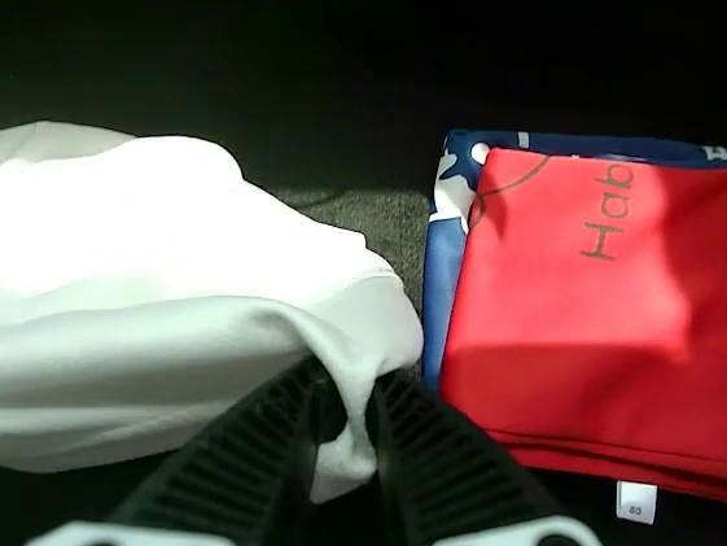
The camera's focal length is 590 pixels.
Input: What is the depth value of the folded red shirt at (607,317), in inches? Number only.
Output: 9.7
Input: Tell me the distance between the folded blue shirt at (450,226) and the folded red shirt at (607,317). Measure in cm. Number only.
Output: 8.0
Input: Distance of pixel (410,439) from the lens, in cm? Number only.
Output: 10.5
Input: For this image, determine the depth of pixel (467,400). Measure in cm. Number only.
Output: 24.1
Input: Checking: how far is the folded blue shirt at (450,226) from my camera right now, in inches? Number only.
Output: 11.0
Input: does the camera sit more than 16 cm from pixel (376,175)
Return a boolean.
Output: true
